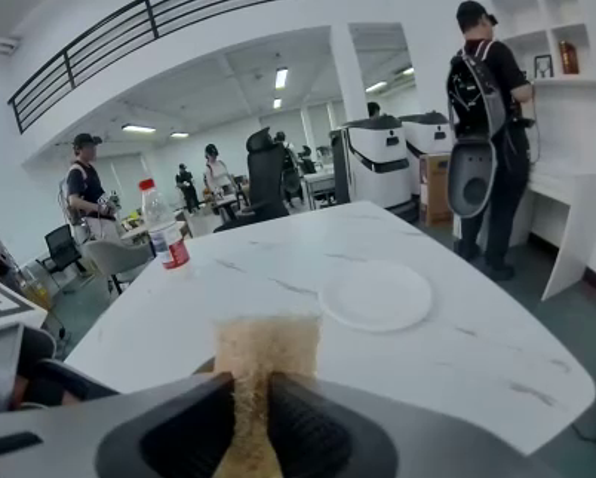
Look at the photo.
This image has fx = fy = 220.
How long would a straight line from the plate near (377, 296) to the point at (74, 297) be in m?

3.71 m

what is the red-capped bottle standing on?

the white marbled table

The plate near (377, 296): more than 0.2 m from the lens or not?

yes

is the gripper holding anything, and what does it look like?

Yes, it's holding a tan, bristly brush-like object.

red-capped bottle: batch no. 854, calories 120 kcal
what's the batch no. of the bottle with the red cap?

854

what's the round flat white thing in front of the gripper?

a plate

